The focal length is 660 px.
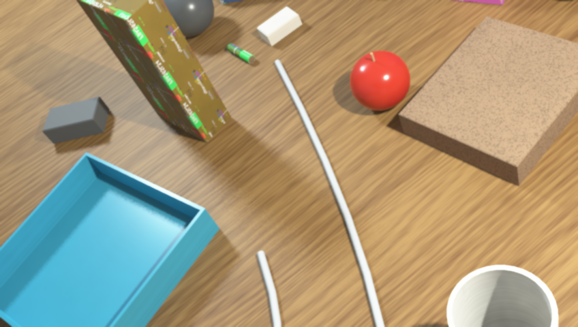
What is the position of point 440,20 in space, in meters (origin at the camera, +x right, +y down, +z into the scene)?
(0.167, -0.158, 0.734)

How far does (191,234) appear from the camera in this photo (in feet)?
2.052

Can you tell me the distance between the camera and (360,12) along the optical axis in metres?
0.786

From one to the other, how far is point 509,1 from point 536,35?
9.7 centimetres

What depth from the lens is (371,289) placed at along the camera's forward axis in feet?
1.817

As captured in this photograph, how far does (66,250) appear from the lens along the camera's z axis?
700 mm

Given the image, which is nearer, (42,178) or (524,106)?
(524,106)

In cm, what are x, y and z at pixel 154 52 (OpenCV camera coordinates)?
(-12.9, -10.7, 63.8)

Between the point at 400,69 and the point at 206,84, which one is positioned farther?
the point at 206,84

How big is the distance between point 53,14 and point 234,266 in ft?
1.966

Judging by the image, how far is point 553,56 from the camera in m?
0.613

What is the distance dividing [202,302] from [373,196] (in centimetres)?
18.5

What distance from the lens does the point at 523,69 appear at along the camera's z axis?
0.615m

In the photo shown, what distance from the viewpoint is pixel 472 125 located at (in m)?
0.595

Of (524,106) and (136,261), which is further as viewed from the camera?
(136,261)

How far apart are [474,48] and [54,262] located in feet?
1.576

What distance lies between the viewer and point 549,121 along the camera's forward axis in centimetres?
57.1
